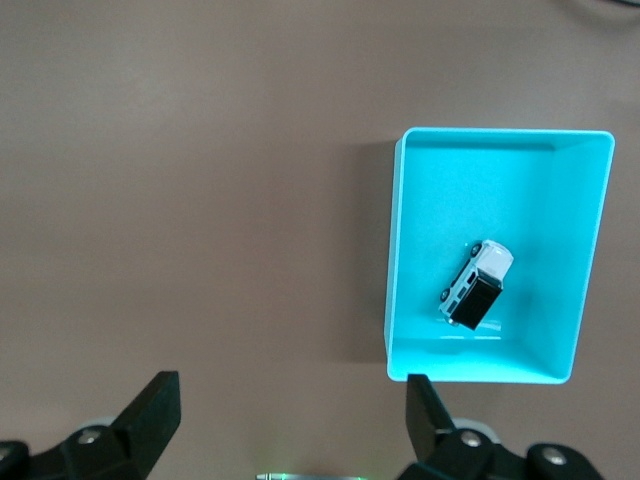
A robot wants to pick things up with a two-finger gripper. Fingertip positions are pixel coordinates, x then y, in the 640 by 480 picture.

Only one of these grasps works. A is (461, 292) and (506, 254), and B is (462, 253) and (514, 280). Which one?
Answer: B

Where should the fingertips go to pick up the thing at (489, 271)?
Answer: [[449, 269], [498, 301]]

